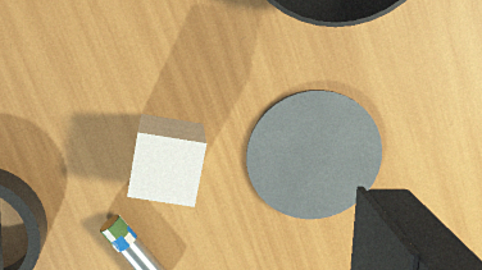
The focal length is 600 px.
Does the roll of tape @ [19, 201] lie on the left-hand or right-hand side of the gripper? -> I'm going with left.
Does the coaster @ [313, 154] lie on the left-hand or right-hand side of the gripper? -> I'm going with right.
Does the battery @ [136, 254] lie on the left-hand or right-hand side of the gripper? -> I'm going with left.
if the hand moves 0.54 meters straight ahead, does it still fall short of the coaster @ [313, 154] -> no
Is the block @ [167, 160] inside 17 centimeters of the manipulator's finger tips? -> no
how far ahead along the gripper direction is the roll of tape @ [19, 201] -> Looks like 10.7 inches.
